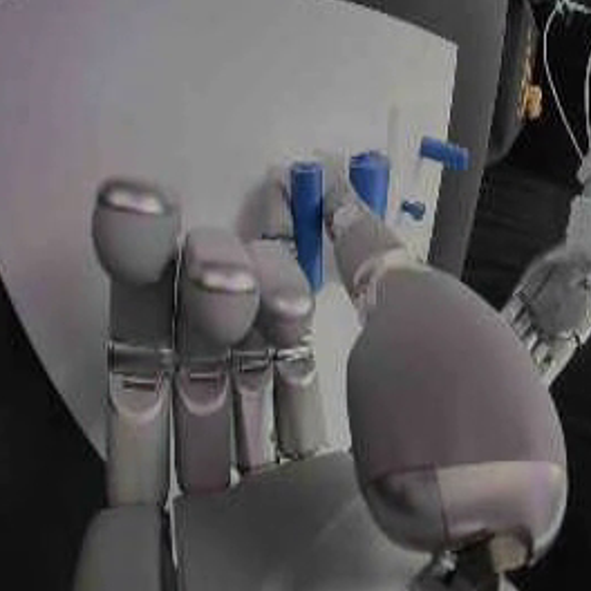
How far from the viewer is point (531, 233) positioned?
144.1 centimetres

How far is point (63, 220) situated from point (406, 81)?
8.88 inches

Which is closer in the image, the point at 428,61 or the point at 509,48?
the point at 428,61

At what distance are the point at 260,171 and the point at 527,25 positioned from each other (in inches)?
59.90

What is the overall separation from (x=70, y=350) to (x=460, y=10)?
401 millimetres

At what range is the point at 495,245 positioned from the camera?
1.377 m

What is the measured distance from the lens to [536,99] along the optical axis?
1356 mm

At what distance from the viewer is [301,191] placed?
0.441 feet

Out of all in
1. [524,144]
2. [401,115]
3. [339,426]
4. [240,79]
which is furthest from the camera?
[524,144]

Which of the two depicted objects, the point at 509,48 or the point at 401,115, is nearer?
the point at 401,115

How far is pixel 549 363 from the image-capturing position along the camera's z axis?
0.799ft

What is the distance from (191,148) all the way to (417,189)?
0.232 meters

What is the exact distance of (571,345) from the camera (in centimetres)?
23.5

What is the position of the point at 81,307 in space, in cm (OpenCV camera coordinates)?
(-7.6, 0.4, 9.2)

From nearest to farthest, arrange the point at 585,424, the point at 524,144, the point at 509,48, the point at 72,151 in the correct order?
the point at 72,151 → the point at 585,424 → the point at 509,48 → the point at 524,144

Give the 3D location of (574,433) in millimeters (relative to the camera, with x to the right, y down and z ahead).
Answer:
(865, 364, 651)

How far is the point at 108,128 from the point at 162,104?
0.020 metres

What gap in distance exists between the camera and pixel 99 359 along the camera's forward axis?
0.334 ft

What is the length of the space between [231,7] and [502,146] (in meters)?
1.460

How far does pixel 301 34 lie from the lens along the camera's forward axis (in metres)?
0.119

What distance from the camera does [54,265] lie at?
0.081 m

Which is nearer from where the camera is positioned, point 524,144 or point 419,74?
point 419,74

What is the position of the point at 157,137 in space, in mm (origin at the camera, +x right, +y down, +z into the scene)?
(-49, -43, 94)
